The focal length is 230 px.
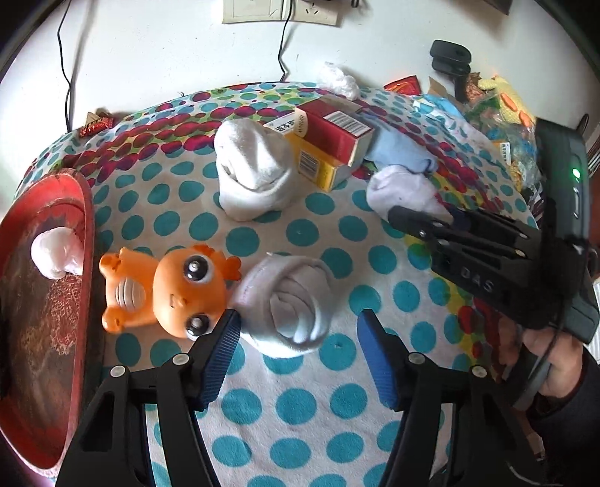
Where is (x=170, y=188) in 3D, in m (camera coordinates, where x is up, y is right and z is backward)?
(0.059, -0.116, -0.179)

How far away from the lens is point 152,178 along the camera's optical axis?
0.599ft

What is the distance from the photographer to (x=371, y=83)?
334 mm

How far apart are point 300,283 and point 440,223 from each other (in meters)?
0.107

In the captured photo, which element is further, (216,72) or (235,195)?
(216,72)

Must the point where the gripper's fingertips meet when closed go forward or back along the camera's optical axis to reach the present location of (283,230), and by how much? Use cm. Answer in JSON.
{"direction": "forward", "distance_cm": 4.1}

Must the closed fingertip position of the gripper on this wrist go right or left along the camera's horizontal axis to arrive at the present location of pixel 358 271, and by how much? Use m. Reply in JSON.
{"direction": "right", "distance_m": 0.043}

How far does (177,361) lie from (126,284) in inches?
2.41

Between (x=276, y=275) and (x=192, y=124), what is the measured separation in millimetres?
236

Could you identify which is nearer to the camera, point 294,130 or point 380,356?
point 380,356

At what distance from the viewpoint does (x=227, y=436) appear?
103 millimetres

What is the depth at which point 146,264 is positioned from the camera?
0.108 m

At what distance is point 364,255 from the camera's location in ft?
0.558

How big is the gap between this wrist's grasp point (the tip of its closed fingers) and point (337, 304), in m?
0.033

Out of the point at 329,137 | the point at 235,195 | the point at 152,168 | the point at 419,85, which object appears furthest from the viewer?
the point at 419,85

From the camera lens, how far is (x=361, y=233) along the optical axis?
17.8 cm

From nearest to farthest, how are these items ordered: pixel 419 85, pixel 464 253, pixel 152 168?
pixel 464 253, pixel 152 168, pixel 419 85

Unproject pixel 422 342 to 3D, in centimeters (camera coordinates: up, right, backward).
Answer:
(-6.4, 9.0, -14.3)

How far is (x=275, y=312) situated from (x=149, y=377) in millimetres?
63

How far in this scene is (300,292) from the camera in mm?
110

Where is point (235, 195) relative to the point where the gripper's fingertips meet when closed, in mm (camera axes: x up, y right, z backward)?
(72, -40, -8)

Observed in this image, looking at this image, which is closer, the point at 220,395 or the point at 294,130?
the point at 220,395

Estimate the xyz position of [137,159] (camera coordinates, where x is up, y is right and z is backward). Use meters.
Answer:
(0.105, -0.179, -0.193)

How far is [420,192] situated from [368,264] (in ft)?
0.222

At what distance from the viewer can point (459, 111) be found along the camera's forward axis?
1.028ft

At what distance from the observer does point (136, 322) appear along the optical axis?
10.4 centimetres

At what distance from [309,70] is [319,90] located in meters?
0.049
